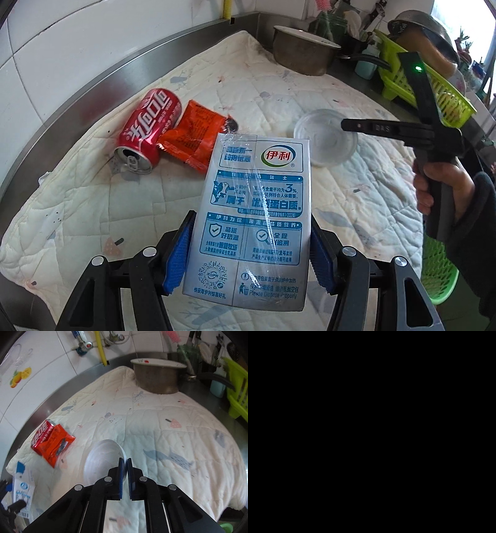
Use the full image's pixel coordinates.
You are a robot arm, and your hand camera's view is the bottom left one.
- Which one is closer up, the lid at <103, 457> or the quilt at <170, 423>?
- Measured from the camera, the closer of the lid at <103, 457> and the quilt at <170, 423> is the lid.
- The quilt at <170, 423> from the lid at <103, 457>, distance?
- The lid at <103, 457> lies at a distance from the quilt at <170, 423> of about 15.2 centimetres.
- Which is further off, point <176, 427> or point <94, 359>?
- Of point <176, 427> and point <94, 359>, the one with the larger depth is point <94, 359>.
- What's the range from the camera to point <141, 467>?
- In this image, the depth of point <141, 467> is roughly 15.3 centimetres.
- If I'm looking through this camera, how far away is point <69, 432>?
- From the viewpoint of this photo, point <69, 432> is 25.9 centimetres away.
